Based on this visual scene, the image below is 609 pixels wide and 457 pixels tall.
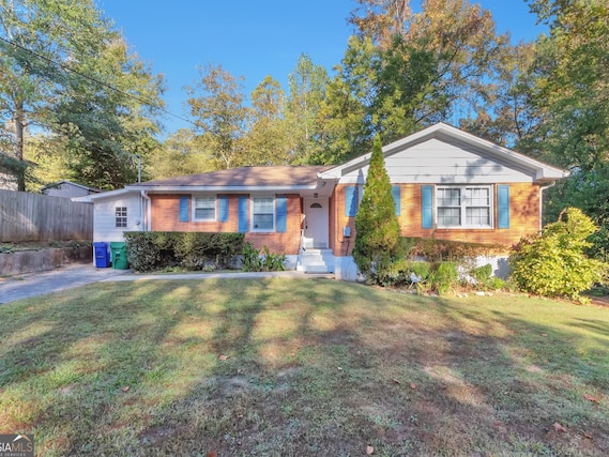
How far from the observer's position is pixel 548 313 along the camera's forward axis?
608cm

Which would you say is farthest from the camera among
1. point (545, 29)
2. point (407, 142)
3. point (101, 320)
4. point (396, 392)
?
point (545, 29)

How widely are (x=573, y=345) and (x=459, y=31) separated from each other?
20.2 m

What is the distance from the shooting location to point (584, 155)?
40.0 ft

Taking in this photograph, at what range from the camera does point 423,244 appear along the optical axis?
884cm

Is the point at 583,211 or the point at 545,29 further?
the point at 545,29

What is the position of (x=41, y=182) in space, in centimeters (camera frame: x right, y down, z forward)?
(-1316, -231, 1591)

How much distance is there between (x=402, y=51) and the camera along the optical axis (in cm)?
1757

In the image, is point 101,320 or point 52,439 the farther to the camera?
point 101,320

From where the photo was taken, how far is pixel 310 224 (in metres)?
12.5

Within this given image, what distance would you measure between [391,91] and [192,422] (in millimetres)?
19224

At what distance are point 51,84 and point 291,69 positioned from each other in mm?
16448

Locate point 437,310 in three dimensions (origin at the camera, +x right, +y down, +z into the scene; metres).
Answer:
(2.52, 1.56, 5.93)

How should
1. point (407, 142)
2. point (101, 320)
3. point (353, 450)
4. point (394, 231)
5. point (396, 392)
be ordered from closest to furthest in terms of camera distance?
point (353, 450)
point (396, 392)
point (101, 320)
point (394, 231)
point (407, 142)

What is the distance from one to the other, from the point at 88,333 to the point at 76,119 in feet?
51.5

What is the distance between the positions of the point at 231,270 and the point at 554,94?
16127mm

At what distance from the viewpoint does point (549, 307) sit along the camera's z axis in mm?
6636

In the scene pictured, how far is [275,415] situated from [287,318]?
8.88 ft

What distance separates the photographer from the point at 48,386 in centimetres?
279

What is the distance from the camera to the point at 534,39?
1902cm

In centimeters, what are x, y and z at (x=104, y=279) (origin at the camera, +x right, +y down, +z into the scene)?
(-551, 141, 874)

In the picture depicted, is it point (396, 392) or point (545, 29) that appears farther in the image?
point (545, 29)

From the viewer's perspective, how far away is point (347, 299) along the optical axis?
6.66 meters
